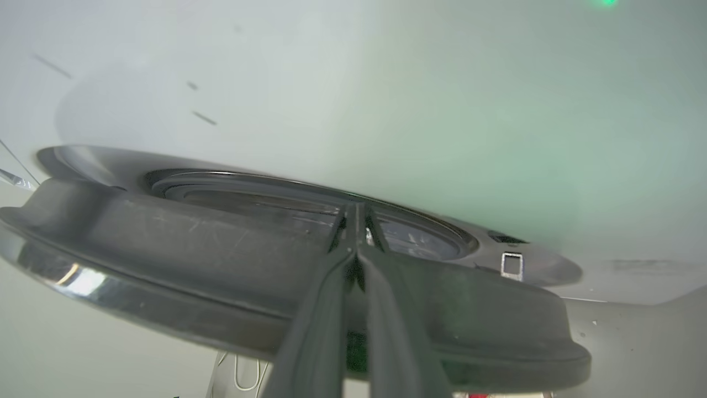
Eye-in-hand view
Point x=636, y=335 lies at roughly 43.2 cm from the camera.
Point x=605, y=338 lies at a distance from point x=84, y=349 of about 82.2 cm.
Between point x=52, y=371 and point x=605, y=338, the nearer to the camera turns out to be point x=52, y=371.
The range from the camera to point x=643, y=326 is 43.0 cm.
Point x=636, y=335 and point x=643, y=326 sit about 1.8 cm from each other.
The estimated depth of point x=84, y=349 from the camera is 35.9 cm.
